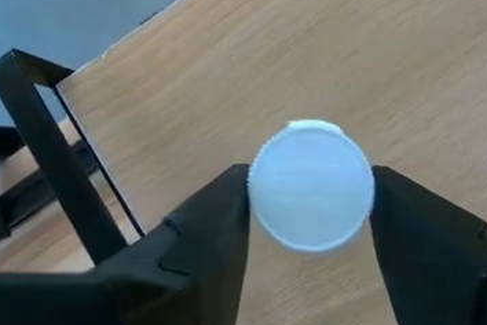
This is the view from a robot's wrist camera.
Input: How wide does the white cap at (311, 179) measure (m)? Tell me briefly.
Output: The true width of the white cap at (311, 179) is 0.025 metres.
